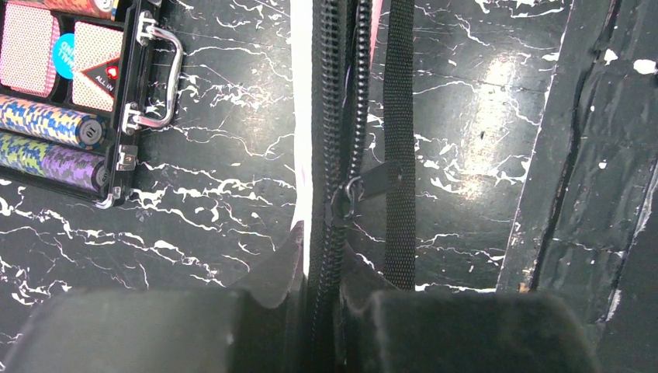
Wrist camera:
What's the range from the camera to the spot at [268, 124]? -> 36.2 cm
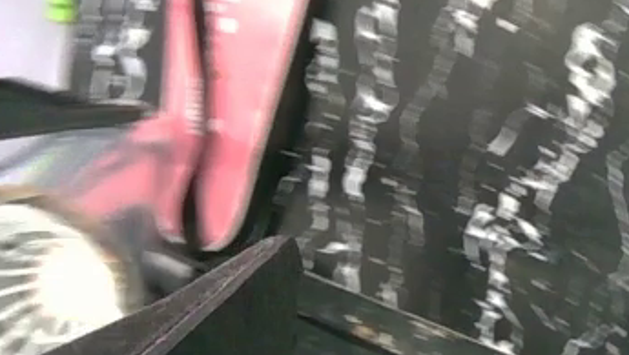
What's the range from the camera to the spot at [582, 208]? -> 43.5 cm
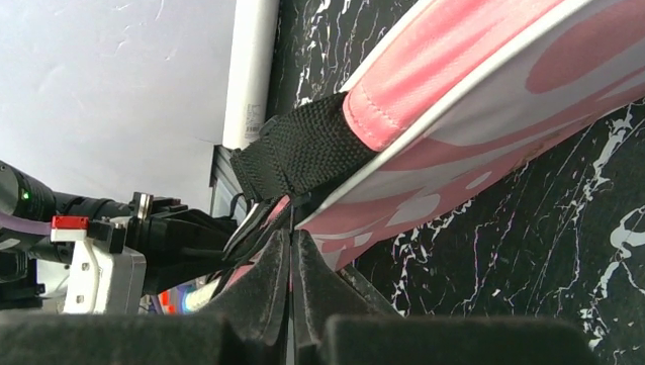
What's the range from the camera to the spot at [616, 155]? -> 29.0 cm
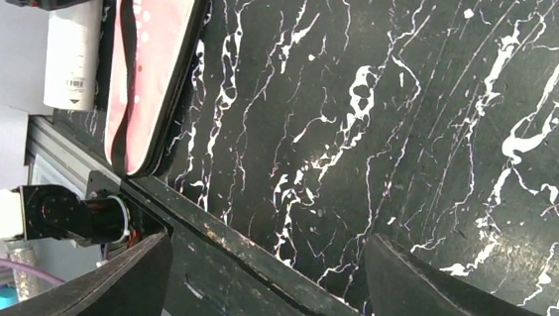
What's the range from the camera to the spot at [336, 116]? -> 38.5 cm
